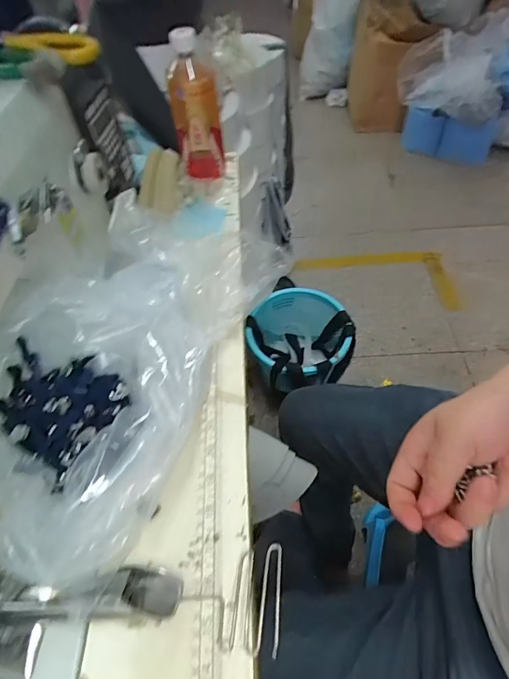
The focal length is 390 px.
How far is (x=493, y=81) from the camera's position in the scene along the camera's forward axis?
5.084 ft

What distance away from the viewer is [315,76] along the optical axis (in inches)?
71.51

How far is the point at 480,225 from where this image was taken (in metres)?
1.496

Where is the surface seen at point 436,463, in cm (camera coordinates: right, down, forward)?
(13.8, 9.4, 29.5)

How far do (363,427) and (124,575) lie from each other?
1.243 ft

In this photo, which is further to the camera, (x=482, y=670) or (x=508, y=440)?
(x=482, y=670)

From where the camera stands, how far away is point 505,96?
1.608m

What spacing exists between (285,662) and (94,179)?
1.804 ft

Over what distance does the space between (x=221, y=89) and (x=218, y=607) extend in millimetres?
824

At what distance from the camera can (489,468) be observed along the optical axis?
0.294 metres

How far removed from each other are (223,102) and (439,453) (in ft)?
2.490

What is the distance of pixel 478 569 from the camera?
1.314 ft

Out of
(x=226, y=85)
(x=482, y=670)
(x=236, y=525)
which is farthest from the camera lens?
(x=226, y=85)

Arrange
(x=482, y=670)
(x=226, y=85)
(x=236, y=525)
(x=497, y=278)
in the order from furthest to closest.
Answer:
(x=497, y=278)
(x=226, y=85)
(x=482, y=670)
(x=236, y=525)

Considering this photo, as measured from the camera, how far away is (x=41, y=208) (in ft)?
0.995

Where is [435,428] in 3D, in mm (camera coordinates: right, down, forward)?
(141, 69, 304)

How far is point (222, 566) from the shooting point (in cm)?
30.5

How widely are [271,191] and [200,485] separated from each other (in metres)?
0.951

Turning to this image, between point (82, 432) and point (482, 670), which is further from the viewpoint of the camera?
point (482, 670)

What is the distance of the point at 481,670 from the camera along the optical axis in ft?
1.186

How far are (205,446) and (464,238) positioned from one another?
1467 mm

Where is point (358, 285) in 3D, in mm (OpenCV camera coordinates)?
(365, -187, 1362)
